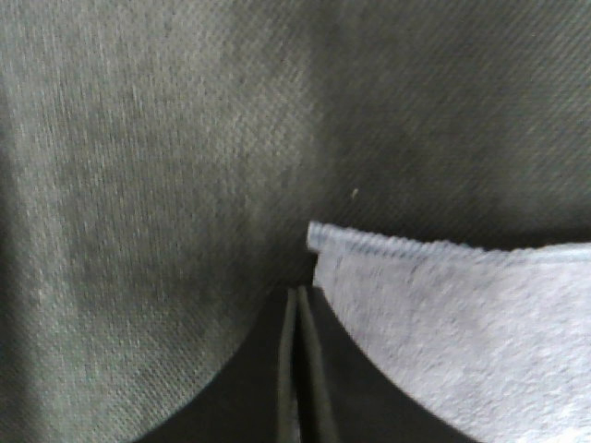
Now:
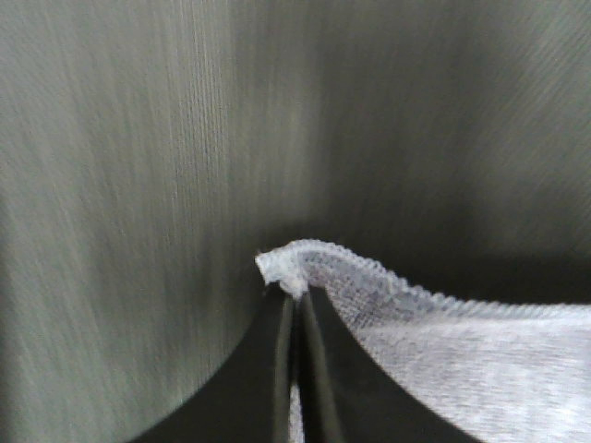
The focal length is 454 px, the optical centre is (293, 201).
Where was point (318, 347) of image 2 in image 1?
on the gripper
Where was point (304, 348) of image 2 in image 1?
on the gripper
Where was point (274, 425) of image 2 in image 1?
on the gripper
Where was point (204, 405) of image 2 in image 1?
on the gripper
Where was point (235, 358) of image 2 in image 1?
on the gripper
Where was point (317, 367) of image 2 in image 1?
on the gripper
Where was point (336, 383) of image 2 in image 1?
on the gripper
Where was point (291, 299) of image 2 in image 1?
on the gripper
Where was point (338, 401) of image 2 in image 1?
on the gripper
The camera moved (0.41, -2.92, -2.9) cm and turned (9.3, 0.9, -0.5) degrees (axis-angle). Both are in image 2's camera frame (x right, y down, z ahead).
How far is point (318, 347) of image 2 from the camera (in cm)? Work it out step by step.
Same point in image 1: it moves with the camera, so can't triangulate
Estimated depth ≈ 8.7 cm
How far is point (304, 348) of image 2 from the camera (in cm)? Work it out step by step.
Same point in image 1: it moves with the camera, so can't triangulate
Estimated depth ≈ 9.7 cm
